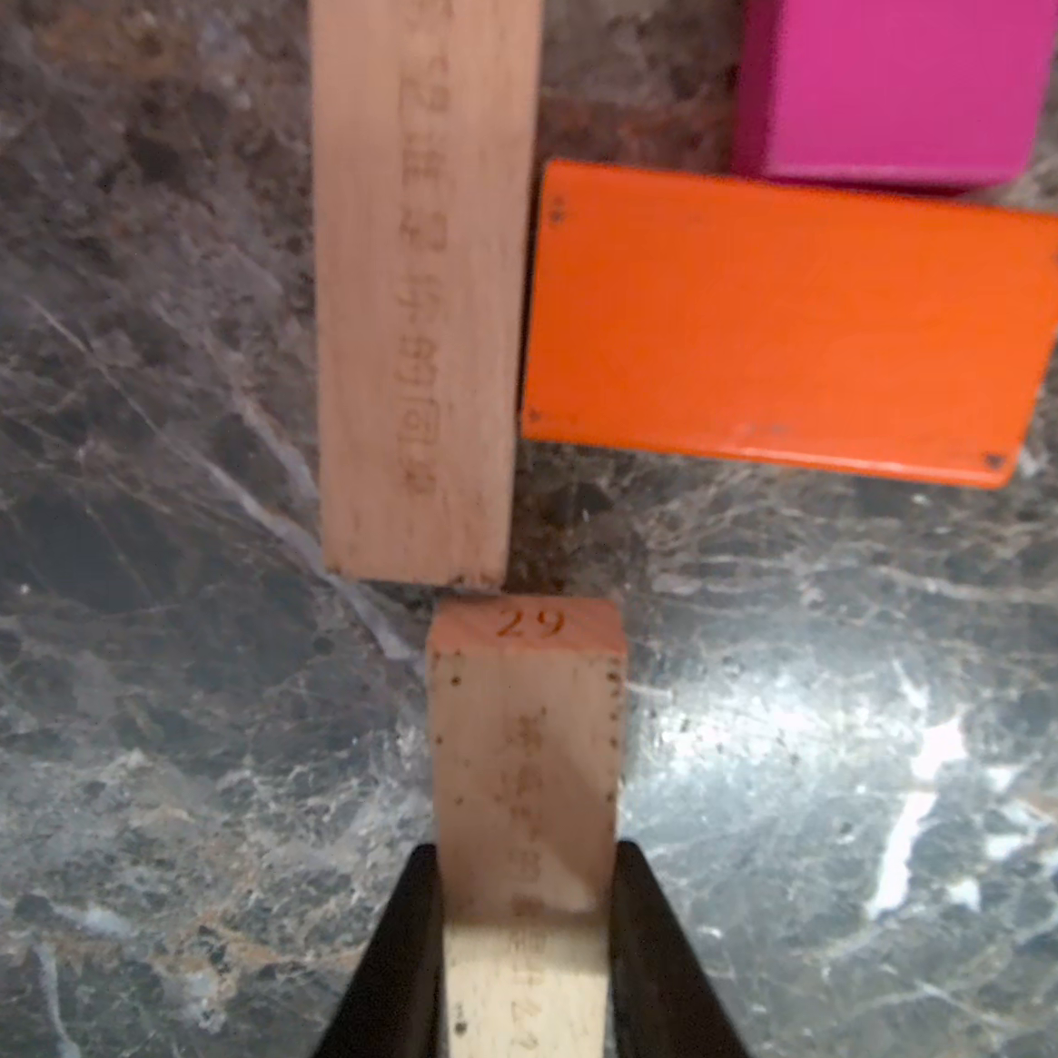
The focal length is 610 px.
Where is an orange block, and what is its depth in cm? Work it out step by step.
Pixel: (756, 320)
Endpoints: (533, 298), (1049, 353)
Size in the image = √((1049 − 533)² + (353 − 298)²) = 519 px
Physical size ≈ 6.0 cm
Distance from the camera = focal length × physical size / size in the image = 610 × 6.0 / 519 = 7.1 cm
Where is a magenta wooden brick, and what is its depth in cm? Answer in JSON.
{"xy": [889, 93], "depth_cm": 6.4}
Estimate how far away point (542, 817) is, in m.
0.08
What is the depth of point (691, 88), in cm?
7.7
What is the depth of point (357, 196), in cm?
6.9
